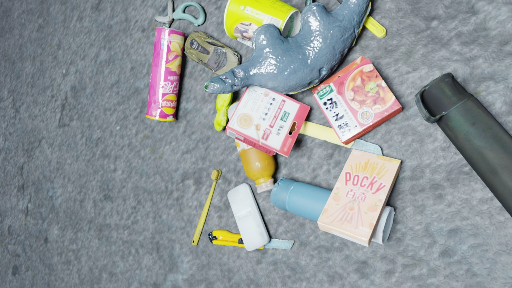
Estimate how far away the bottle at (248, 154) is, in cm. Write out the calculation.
Edge pixels: (227, 112), (273, 185)
Physical size parallel to the image plane ≈ 17.5 cm
Size in the image = √((273 − 227)² + (185 − 112)²) = 86 px
Focal length ≈ 370 px
Distance from the camera = focal length × physical size / size in the image = 370 × 17.5 / 86 = 75.3 cm
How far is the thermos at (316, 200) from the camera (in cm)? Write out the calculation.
Edge pixels: (272, 187), (391, 228)
Physical size parallel to the image plane ≈ 22.5 cm
Size in the image = √((391 − 272)² + (228 − 187)²) = 126 px
Distance from the camera = focal length × physical size / size in the image = 370 × 22.5 / 126 = 66.1 cm
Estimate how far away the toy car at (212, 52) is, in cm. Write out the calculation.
Edge pixels: (188, 36), (236, 66)
Physical size parallel to the image plane ≈ 12.8 cm
Size in the image = √((236 − 188)² + (66 − 36)²) = 57 px
Distance from the camera = focal length × physical size / size in the image = 370 × 12.8 / 57 = 83.1 cm
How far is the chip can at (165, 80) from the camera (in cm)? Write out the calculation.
Edge pixels: (170, 28), (160, 120)
Physical size parallel to the image plane ≈ 22.0 cm
Size in the image = √((170 − 160)² + (120 − 28)²) = 93 px
Distance from the camera = focal length × physical size / size in the image = 370 × 22.0 / 93 = 87.5 cm
